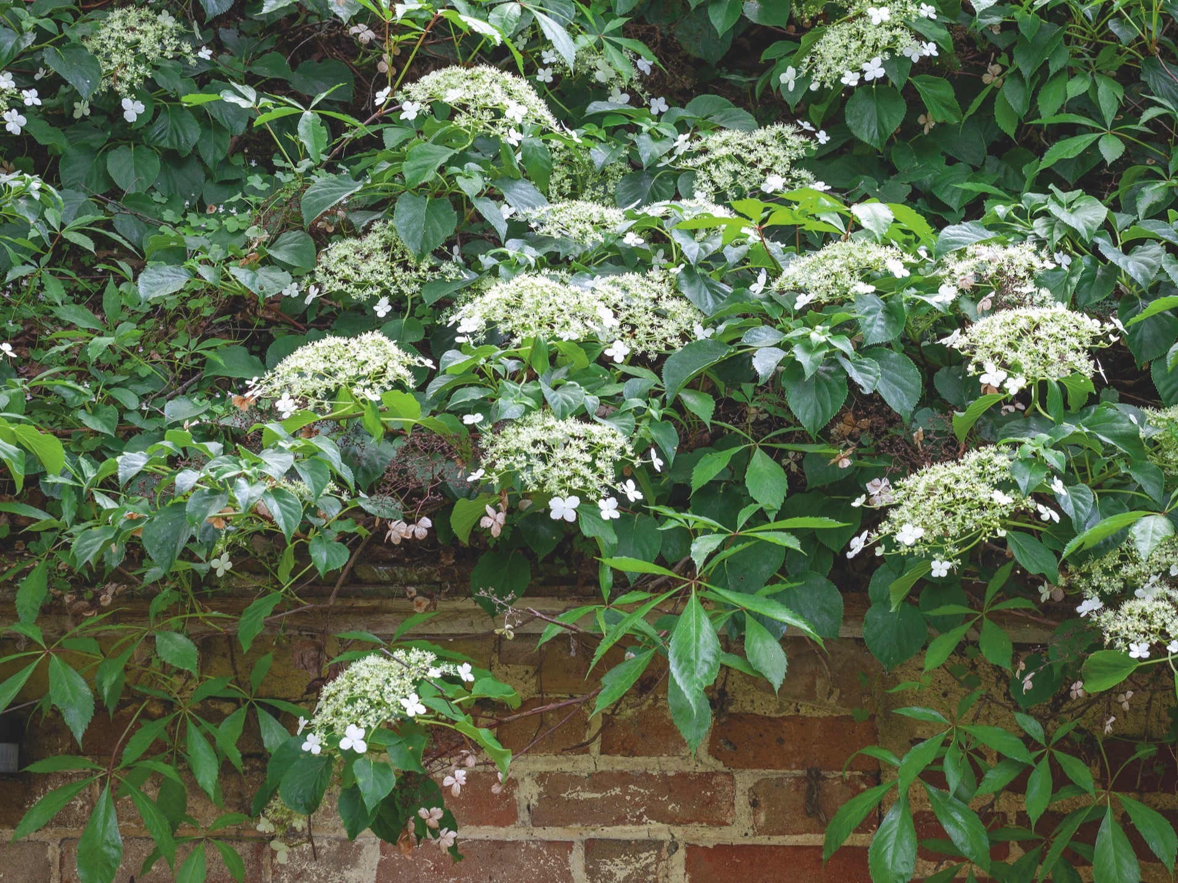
Prompt: For this image, determine the depth of the red brick near <633, 799>. (Unit: meters) Round it. Reply in plain English.
Response: From the lens, the red brick near <633, 799> is about 1.8 m away.

Prompt: how far behind the green leaf near <694, 651>, depth-wise, is the surface at <667, 758>, in meters? Round it. Reply in plain English.
Response: Depth-wise, the surface at <667, 758> exceeds the green leaf near <694, 651> by 0.4 m.

Prompt: How far off is the red brick near <633, 799> from the green leaf near <694, 651>, in meters? Round it. Reply in plain English.
Response: distance from the green leaf near <694, 651> to the red brick near <633, 799> is roughly 0.4 m

